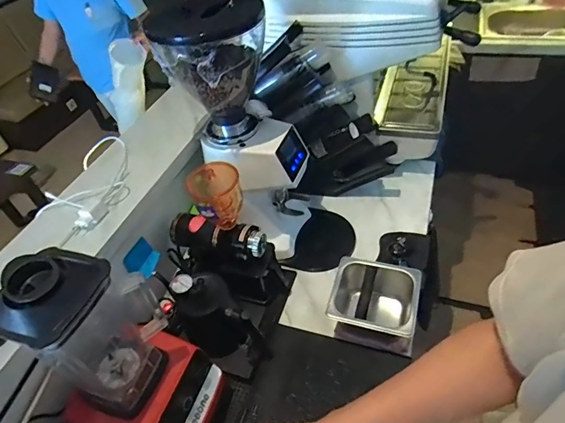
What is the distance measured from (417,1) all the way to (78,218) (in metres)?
0.831

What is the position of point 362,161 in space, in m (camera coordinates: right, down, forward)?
(0.223, -0.141, 1.100)

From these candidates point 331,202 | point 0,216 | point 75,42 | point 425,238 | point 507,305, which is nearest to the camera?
point 507,305

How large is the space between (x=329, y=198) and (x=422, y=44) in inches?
18.24

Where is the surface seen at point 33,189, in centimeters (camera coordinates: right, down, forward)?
(-126.8, -11.1, 200.8)

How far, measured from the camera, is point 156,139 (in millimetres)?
988

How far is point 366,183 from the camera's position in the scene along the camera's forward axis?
3.755ft

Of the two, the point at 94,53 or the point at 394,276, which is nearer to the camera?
the point at 394,276

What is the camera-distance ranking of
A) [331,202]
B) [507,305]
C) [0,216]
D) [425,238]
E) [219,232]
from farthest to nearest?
[0,216] > [331,202] > [425,238] > [219,232] > [507,305]

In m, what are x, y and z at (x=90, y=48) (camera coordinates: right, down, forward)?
(-0.883, -0.753, 1.813)

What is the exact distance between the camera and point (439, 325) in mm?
1459

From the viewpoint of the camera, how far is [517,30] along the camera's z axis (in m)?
1.910

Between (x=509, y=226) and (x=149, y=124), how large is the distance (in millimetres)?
1623

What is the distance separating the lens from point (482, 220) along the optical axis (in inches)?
70.87

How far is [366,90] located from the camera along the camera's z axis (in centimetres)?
104.3

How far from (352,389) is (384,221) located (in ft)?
1.500

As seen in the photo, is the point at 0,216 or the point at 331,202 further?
the point at 0,216

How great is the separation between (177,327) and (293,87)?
625mm

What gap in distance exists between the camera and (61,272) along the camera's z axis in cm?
50.9

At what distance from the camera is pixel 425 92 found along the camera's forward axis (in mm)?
1142

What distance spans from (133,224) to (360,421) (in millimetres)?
596

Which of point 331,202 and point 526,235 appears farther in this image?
point 526,235

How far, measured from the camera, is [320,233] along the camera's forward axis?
1093 mm
